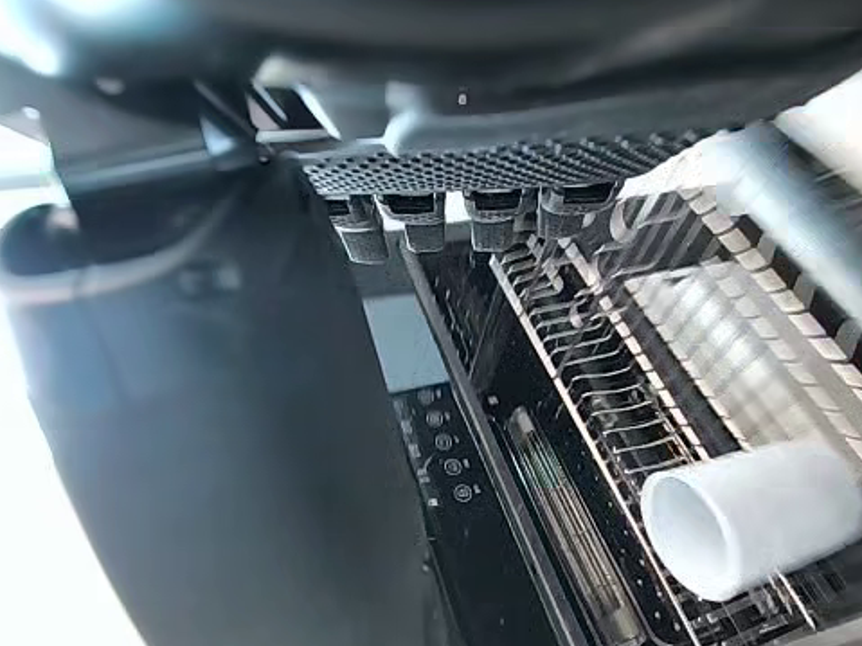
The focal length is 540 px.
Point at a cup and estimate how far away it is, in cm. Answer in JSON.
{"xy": [749, 515], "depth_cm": 34.3}
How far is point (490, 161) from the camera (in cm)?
8.6
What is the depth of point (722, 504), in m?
0.34
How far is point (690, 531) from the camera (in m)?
0.39
